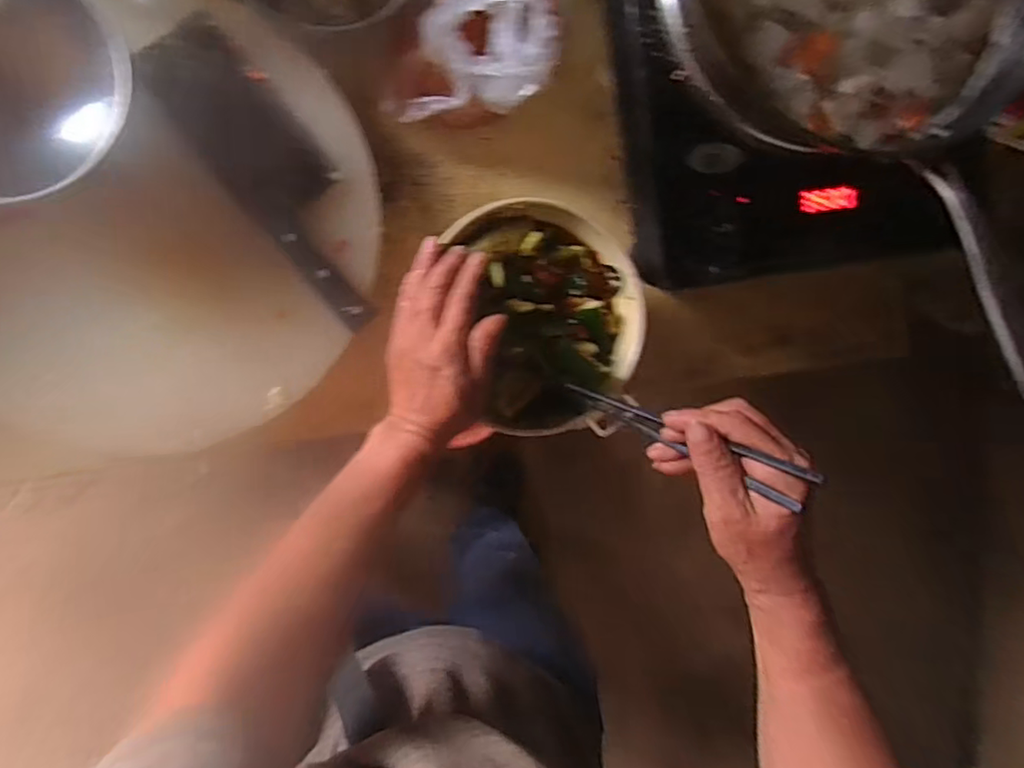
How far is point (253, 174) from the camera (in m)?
0.487
